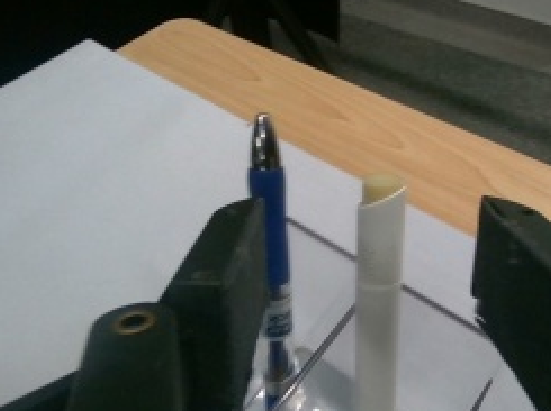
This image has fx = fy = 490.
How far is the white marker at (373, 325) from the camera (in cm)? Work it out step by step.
True span ≈ 1.2 cm
Edges: (356, 325), (399, 327)
Span in the image = √((399 - 356)² + (327 - 325)²) = 43 px
Depth = focal length · true span / span in the image = 490 · 1.2 / 43 = 13.7 cm
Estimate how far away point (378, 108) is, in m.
0.382
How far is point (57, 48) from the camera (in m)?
1.032
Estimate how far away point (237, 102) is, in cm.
39.7
